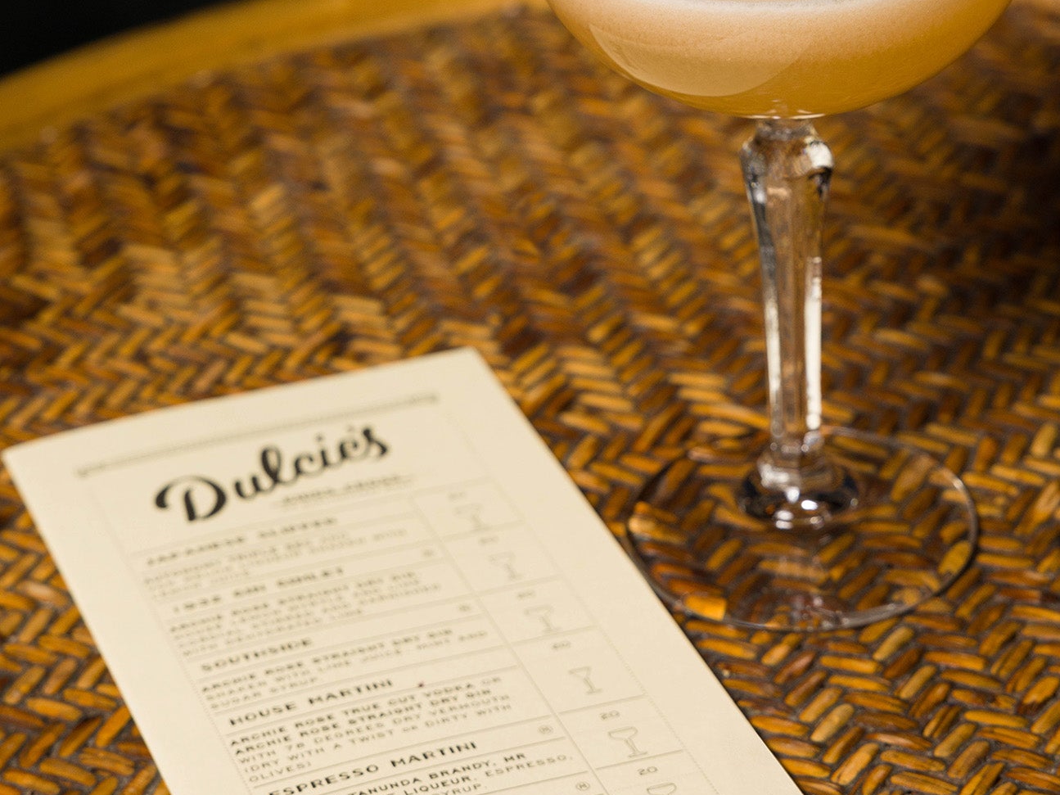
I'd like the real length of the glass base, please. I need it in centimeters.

6.8 centimeters.

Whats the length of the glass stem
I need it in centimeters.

7.5 centimeters.

